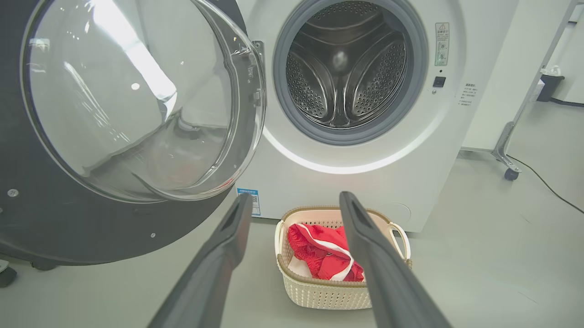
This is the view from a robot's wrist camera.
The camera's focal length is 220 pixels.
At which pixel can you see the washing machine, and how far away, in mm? 347,182, 579 mm
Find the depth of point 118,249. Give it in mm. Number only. 263
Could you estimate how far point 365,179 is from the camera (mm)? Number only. 567
